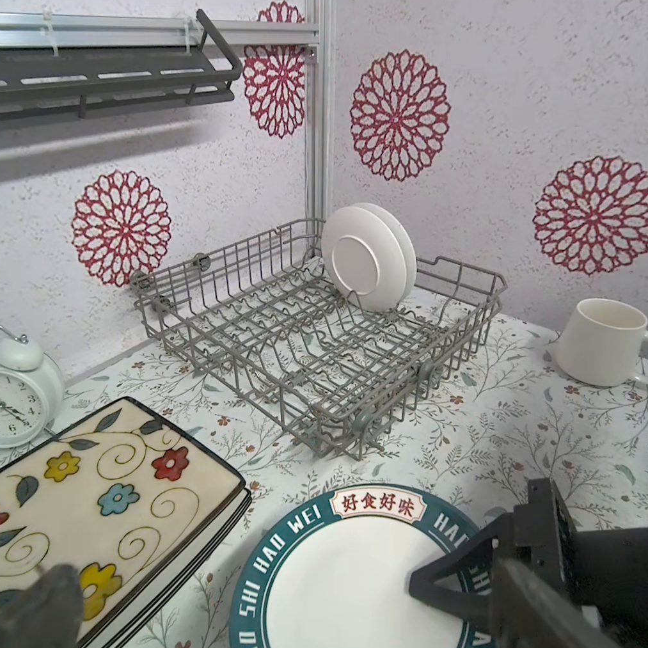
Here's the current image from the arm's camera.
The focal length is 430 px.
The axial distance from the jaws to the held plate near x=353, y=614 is 13.5 cm.
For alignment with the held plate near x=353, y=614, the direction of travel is right.
